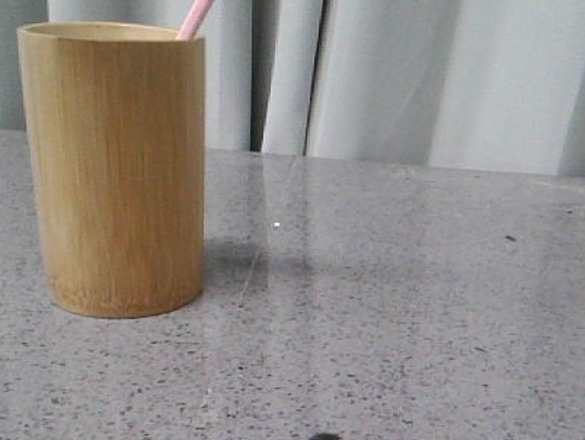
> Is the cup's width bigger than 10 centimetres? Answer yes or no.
No
